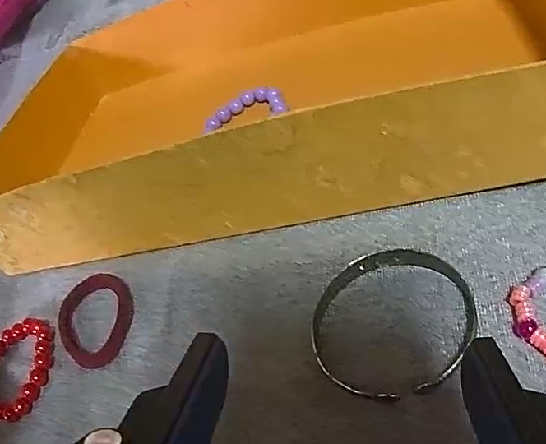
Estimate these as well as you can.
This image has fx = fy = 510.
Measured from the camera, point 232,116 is 0.307 metres away.
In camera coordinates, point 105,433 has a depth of 0.080 metres.
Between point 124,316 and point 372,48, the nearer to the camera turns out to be point 124,316.
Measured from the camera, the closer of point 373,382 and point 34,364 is point 373,382.
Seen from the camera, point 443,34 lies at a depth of 0.300 metres.
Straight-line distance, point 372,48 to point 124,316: 0.225 metres.
